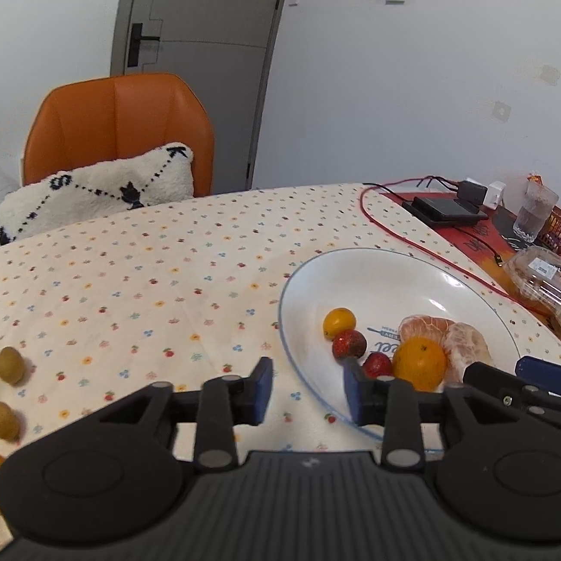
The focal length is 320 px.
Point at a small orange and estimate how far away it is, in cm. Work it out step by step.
Location: (338, 320)
Edges: (323, 329), (353, 314)
Apparent span = √((353 - 323)² + (329 - 314)²) = 34 px
True span ≈ 2.7 cm
Depth = focal length × true span / apparent span = 320 × 2.7 / 34 = 25.4 cm
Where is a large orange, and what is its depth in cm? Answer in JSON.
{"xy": [420, 361], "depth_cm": 21.2}
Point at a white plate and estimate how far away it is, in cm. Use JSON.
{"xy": [384, 287], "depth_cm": 30.9}
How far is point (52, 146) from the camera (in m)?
0.481
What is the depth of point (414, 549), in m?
0.035
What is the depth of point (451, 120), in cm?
85.6
